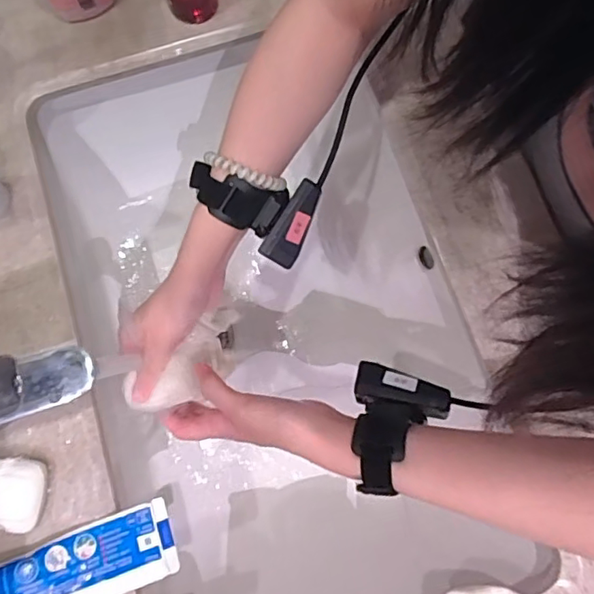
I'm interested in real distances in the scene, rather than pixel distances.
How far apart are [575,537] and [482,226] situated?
0.768ft

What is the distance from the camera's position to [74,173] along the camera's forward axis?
1.823ft

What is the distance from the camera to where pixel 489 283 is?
46.4cm

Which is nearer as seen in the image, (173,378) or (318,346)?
(173,378)

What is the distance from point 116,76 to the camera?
1.542 feet

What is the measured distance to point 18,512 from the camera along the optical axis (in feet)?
1.33

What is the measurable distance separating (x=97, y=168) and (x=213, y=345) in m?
0.26

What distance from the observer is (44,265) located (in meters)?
0.44

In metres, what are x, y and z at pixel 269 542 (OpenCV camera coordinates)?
(-0.031, 0.232, 0.570)

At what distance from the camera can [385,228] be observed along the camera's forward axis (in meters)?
0.56

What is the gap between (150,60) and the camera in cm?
47.1

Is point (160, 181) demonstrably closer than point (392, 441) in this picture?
No

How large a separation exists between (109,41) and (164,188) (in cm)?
18.7

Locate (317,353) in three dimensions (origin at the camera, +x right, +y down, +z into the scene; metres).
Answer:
(0.020, 0.056, 0.612)

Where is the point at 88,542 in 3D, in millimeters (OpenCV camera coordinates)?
(-158, 178, 423)

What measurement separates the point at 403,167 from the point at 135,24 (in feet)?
0.94

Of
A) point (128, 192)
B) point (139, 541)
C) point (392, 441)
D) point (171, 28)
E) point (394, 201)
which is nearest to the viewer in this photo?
point (392, 441)

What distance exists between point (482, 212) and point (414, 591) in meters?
0.32

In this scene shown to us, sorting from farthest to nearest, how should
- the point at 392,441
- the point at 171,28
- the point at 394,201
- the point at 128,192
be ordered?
1. the point at 128,192
2. the point at 394,201
3. the point at 171,28
4. the point at 392,441

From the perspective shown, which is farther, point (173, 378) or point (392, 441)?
point (173, 378)

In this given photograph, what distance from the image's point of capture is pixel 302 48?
339mm

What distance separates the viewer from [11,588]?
1.323 feet

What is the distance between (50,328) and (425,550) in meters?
0.38
